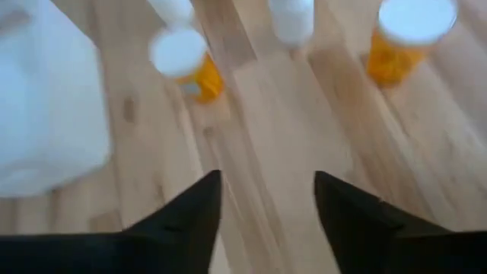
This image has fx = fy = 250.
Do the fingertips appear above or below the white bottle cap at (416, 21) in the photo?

below

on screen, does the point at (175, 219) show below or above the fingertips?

below

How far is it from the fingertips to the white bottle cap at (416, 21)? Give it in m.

0.137

